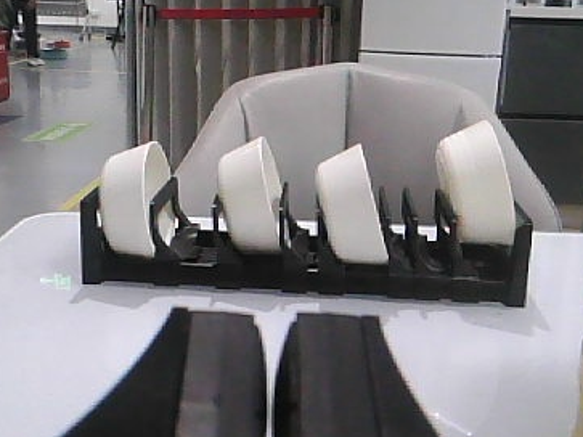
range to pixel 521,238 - 695 mm
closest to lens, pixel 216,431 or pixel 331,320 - pixel 216,431
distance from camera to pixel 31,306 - 667 mm
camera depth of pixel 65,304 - 674 mm
